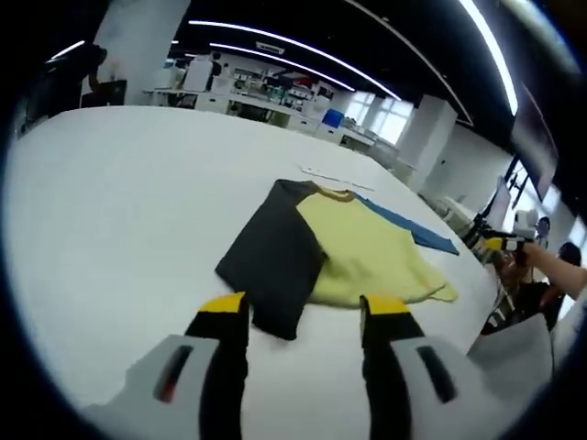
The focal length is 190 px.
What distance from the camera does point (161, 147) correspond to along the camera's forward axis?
1.246 ft

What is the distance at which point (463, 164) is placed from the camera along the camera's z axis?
3.63 m

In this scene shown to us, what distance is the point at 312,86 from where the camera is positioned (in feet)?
18.85

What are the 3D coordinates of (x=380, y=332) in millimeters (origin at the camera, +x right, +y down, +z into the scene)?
(35, 53, 70)

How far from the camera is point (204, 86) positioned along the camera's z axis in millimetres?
1676

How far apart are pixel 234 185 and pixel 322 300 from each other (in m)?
0.26

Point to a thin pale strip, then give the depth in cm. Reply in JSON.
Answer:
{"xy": [335, 176], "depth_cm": 61.9}

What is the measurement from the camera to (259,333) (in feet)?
0.52

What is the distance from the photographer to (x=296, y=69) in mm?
5263

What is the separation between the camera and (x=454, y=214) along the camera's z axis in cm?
201.6

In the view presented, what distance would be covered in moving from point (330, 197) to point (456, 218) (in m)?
2.56

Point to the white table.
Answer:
[110,202]

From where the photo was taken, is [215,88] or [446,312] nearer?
[446,312]

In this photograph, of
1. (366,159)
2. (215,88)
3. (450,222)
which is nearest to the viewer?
(366,159)

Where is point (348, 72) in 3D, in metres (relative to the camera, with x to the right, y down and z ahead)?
(1.559, -4.808, 5.102)

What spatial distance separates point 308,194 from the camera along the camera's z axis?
42.0cm

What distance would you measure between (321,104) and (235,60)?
190.35 inches

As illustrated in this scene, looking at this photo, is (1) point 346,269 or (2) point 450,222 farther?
(2) point 450,222

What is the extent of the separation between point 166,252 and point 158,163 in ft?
0.83
